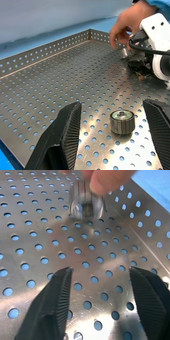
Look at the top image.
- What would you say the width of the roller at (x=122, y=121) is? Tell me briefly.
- The roller at (x=122, y=121) is roughly 1.4 inches across.
